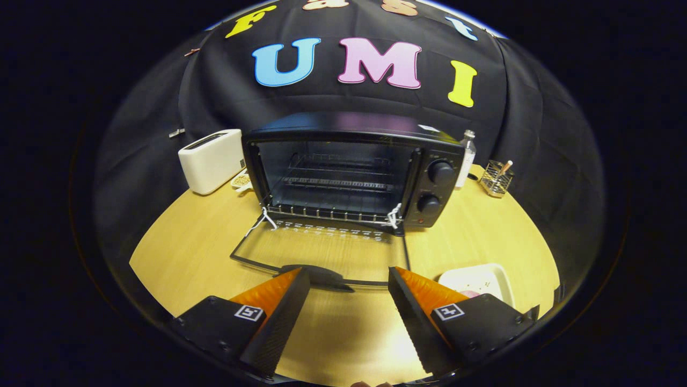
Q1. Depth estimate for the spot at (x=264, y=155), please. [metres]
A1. 0.25 metres

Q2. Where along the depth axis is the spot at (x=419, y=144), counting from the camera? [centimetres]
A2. 20 centimetres

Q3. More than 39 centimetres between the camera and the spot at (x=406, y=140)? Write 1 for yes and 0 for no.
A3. 0

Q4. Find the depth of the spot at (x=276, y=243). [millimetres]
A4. 286 millimetres

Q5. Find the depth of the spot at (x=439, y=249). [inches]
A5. 11 inches

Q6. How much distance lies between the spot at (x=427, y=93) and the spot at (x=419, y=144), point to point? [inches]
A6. 26 inches

